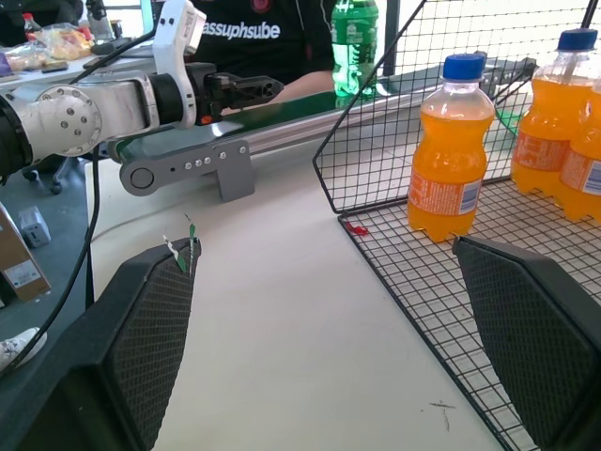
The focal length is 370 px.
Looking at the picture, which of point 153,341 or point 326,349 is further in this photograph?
point 326,349

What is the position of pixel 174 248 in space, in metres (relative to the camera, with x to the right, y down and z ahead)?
(-0.029, 0.006, 0.088)

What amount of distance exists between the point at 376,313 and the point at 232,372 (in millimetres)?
113

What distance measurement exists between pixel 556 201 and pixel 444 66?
0.195 metres

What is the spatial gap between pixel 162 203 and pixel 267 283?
20.2 centimetres

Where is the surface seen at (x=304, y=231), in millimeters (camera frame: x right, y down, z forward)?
(9, 7, 378)

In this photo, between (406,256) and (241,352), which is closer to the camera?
(241,352)

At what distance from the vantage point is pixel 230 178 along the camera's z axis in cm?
42.6

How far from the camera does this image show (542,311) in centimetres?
6.7

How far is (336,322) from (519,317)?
8.32 inches

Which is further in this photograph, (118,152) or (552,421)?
(118,152)

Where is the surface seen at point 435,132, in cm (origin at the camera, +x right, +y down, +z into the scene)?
(11.4, -7.5, 30.2)

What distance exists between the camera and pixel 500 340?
0.080m

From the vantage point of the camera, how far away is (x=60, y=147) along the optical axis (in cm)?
30.6

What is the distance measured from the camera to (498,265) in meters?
0.081

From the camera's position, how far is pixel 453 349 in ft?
0.813

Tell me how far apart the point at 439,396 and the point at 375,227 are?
18.2 cm

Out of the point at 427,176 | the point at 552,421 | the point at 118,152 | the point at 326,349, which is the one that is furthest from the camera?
the point at 118,152

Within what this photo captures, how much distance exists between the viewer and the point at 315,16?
79.3 cm

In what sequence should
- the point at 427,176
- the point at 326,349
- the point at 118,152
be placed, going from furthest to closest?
the point at 118,152 → the point at 427,176 → the point at 326,349

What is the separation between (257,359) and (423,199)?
7.69 inches

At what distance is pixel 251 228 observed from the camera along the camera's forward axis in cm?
38.9

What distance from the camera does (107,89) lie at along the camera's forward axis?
0.323 meters
